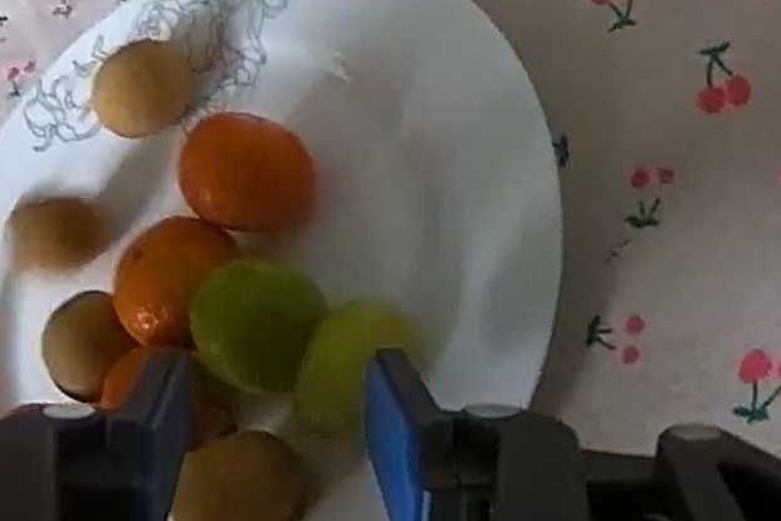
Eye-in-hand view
Using the green fruit @ [255, 312] as the anchor, which vertical direction in the image is the white plate @ [409, 96]? Answer up or down.
up

With the white plate @ [409, 96] as the goal, is the required motion of the green fruit @ [255, 312] to the left or to the right in the image?
right

Looking at the gripper camera image, is the green fruit @ [255, 312] narrower than 60 millimetres?
yes

